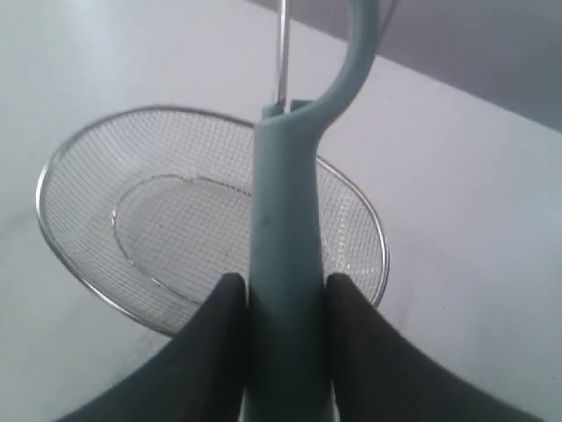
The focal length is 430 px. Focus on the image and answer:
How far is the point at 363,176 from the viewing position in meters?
0.514

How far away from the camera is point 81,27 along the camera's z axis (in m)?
0.581

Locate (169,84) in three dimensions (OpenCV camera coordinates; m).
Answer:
(-0.139, -0.136, 0.548)

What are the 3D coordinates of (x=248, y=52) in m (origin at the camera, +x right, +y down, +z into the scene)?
(-0.044, -0.197, 0.611)

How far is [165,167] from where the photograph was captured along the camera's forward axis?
1.514 feet

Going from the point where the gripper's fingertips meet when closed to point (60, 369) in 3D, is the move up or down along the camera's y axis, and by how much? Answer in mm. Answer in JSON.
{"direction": "down", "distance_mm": 109}

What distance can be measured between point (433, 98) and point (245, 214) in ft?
1.118

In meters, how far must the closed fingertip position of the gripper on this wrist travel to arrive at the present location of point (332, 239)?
0.314

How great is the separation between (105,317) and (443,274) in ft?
1.087

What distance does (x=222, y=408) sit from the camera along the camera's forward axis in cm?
8.2

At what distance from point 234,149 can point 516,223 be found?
1.113 ft

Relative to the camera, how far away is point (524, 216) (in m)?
0.518

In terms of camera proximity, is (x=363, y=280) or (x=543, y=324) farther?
(x=543, y=324)

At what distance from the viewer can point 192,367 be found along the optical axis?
7.3cm

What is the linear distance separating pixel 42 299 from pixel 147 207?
0.399 feet

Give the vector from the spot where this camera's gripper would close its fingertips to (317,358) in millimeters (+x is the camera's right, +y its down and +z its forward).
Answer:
(9, 7, -18)

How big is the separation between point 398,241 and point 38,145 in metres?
0.400

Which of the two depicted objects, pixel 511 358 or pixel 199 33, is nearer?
pixel 511 358

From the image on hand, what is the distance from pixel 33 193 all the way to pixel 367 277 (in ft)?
1.094

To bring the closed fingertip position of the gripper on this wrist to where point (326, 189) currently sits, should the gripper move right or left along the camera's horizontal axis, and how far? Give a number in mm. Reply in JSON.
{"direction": "right", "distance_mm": 47}

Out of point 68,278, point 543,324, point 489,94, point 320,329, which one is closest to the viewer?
point 320,329

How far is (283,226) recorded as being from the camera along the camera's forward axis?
11.1 cm

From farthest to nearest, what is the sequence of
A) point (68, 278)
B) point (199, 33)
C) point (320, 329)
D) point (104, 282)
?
point (199, 33) → point (68, 278) → point (104, 282) → point (320, 329)

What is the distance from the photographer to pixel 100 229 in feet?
1.363

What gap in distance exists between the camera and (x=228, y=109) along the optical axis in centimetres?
54.1

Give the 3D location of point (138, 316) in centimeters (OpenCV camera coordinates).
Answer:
(-10.5, 9.1, 32.1)

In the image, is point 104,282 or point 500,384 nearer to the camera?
point 104,282
